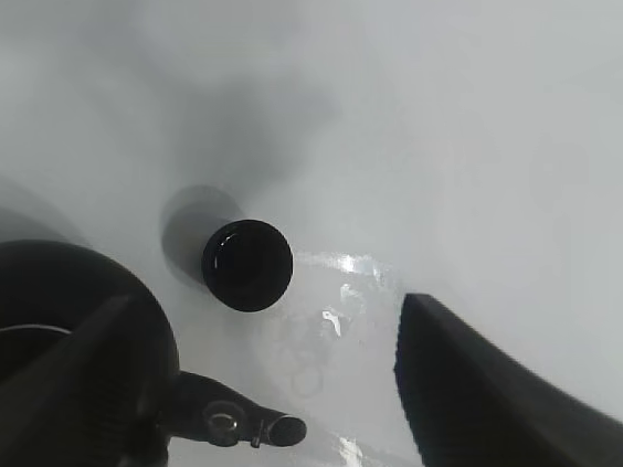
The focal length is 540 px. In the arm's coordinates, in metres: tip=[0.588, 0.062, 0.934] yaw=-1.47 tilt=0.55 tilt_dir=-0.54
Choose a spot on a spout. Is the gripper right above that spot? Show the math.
Spout: pixel (204, 410)
Spot straight below the gripper: (138, 271)
Error right in the picture ≈ 0.020 m
Error up in the picture ≈ -0.054 m
Picture right, in the arm's axes = (cos(yaw), sin(yaw)) = (cos(-1.47), sin(-1.47)) = (0.101, -0.995)
Picture up, in the arm's axes = (-sin(yaw), cos(yaw)) = (0.995, 0.101)
Move = error right × picture right + error up × picture up = 0.020 × (0.101, -0.995) + (-0.054) × (0.995, 0.101) = (-0.052, -0.025) m
New position = tip + move = (0.588, 0.062) + (-0.052, -0.025) = (0.536, 0.037) m
Distance to move = √((-0.052)² + (-0.025)²) = 0.058 m
Lined up (within 0.02 m)? 0.058 ≥ 0.02, so no
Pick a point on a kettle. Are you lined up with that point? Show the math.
Kettle: pixel (50, 379)
Spot straight below the gripper: (138, 271)
Error right in the picture ≈ -0.044 m
Error up in the picture ≈ 0.000 m
Picture right, in the arm's axes = (cos(yaw), sin(yaw)) = (cos(-1.47), sin(-1.47)) = (0.101, -0.995)
Picture up, in the arm's axes = (-sin(yaw), cos(yaw)) = (0.995, 0.101)
Move = error right × picture right + error up × picture up = -0.044 × (0.101, -0.995) + 0.000 × (0.995, 0.101) = (-0.004, 0.044) m
New position = tip + move = (0.588, 0.062) + (-0.004, 0.044) = (0.584, 0.106) m
Distance to move = √((-0.004)² + 0.044²) = 0.044 m
Lined up (within 0.02 m)? 0.044 ≥ 0.02, so no
